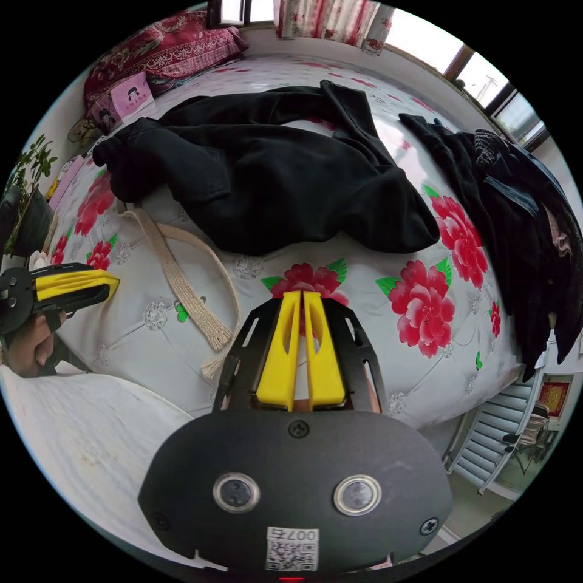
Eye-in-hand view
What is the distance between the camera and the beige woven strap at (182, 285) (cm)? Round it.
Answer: It's 18 cm away.
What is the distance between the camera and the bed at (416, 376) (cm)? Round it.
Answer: It's 18 cm away.
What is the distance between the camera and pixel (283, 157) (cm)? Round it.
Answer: It's 16 cm away.
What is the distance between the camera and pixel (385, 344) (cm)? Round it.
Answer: It's 19 cm away.
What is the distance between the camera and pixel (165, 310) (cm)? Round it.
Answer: It's 17 cm away.
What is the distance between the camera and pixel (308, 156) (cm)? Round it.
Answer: It's 16 cm away.
